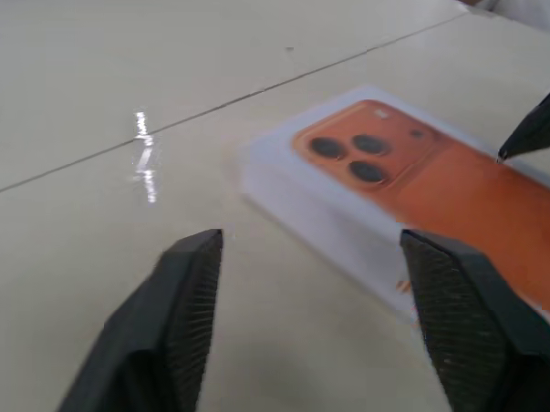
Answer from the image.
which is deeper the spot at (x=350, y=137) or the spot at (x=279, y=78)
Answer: the spot at (x=279, y=78)
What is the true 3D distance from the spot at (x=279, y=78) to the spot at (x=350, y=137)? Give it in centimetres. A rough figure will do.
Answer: 11 cm
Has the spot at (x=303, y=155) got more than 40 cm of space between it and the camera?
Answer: no
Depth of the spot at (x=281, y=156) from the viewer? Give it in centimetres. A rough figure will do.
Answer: 15 cm
